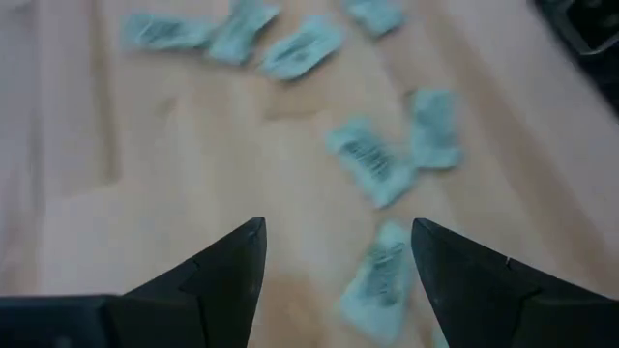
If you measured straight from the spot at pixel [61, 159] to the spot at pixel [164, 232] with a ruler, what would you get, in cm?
7.9
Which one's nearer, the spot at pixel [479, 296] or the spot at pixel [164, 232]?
spot at pixel [479, 296]
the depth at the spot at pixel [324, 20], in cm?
22.1
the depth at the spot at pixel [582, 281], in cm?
17.1
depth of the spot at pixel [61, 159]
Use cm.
18.1
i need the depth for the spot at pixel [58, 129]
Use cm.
18.8
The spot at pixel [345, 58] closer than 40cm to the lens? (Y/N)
Y
